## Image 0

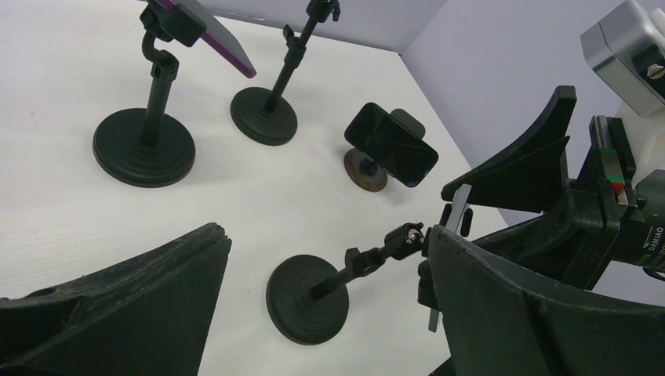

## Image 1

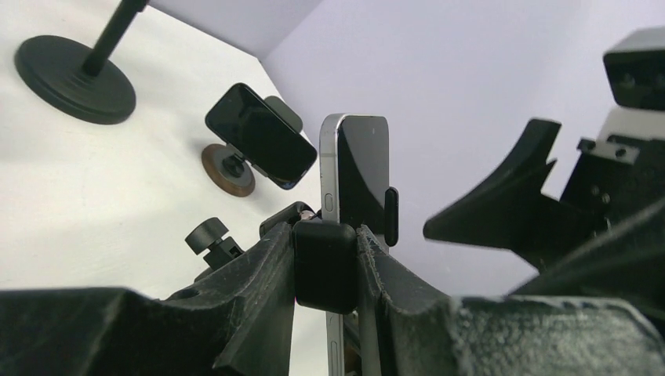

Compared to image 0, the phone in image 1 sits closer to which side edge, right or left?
Left
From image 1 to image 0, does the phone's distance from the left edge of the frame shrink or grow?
Grow
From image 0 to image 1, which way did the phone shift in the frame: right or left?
Left
